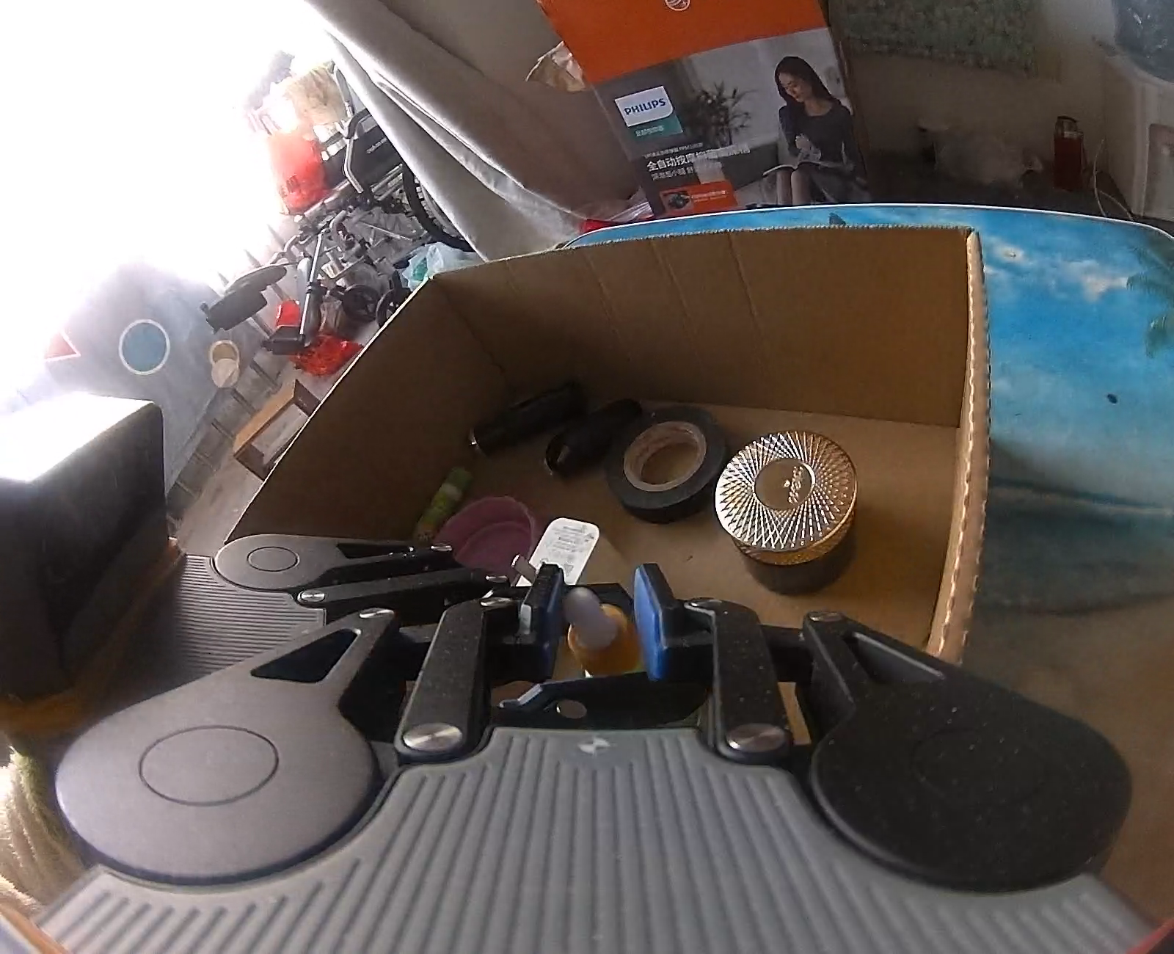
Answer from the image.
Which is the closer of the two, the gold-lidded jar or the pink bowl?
gold-lidded jar
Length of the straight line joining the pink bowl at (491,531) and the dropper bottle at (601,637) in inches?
7.7
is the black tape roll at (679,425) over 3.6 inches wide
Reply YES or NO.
NO
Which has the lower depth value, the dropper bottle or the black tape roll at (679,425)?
dropper bottle
